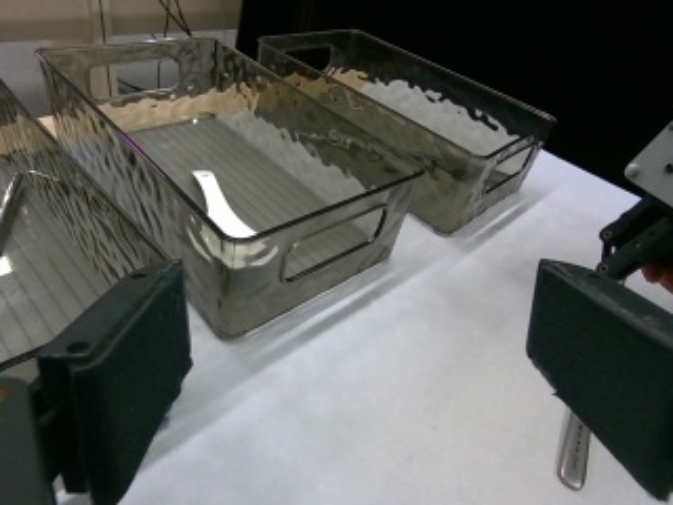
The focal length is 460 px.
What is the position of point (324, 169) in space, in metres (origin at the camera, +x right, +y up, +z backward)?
(-0.009, 0.067, -0.368)

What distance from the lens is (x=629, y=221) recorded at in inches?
10.95

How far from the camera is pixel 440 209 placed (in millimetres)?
373

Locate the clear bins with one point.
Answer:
[226,158]

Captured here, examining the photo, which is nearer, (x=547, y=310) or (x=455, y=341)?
(x=547, y=310)

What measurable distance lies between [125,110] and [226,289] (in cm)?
25.9

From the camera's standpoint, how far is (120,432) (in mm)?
69

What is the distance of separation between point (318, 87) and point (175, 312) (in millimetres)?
357

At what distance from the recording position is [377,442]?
22.9cm

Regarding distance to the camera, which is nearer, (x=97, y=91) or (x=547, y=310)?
(x=547, y=310)

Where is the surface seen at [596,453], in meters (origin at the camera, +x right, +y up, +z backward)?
(0.142, -0.110, -0.252)

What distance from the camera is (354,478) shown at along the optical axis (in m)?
0.213

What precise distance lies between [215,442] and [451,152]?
0.256 m

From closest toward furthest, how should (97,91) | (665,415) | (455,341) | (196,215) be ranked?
(665,415), (196,215), (455,341), (97,91)

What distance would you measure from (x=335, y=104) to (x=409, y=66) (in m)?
0.155

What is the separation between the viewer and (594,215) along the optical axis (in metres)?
0.465

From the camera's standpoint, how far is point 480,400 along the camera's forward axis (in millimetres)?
262

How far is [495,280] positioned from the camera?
1.149 feet
